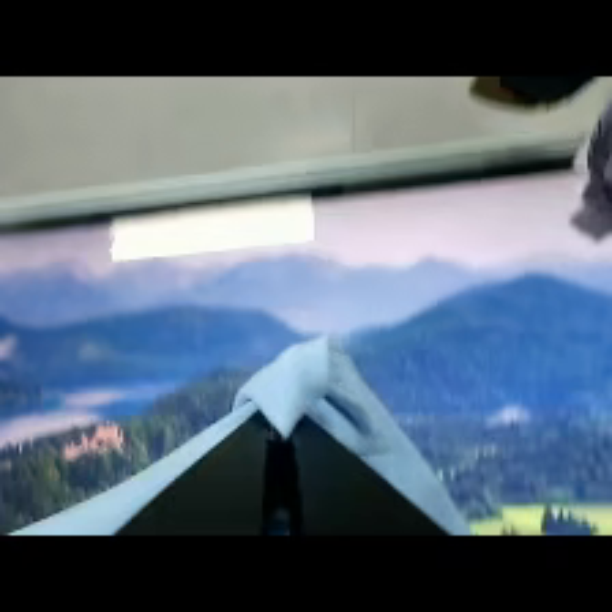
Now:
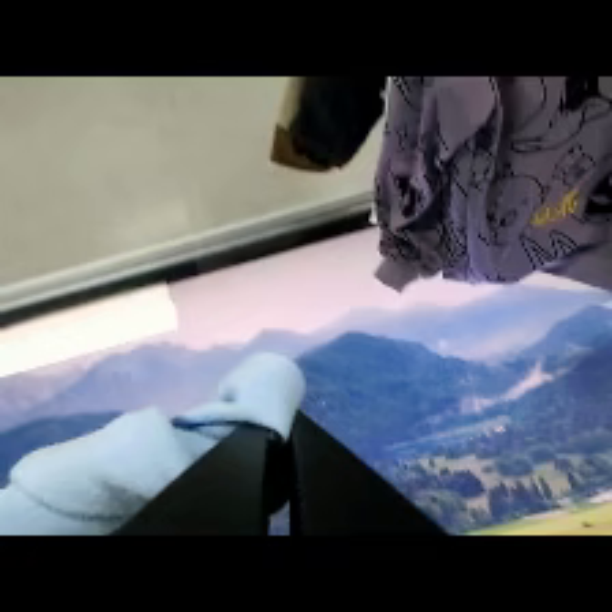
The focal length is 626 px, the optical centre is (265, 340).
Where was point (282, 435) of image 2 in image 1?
on the gripper
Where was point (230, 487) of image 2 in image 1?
on the gripper
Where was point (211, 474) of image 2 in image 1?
on the gripper
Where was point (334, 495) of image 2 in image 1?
on the gripper
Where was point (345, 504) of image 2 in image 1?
on the gripper
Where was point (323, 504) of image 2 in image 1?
on the gripper
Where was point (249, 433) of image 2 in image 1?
on the gripper
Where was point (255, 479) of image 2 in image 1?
on the gripper
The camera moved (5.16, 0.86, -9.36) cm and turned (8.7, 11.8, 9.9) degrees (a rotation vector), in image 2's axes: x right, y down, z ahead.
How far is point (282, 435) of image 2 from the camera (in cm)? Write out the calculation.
Match in image 1: it moves with the camera, so can't triangulate
Depth ≈ 14.9 cm
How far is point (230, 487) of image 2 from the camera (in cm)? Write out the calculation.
Match in image 1: it moves with the camera, so can't triangulate
Depth ≈ 11.3 cm
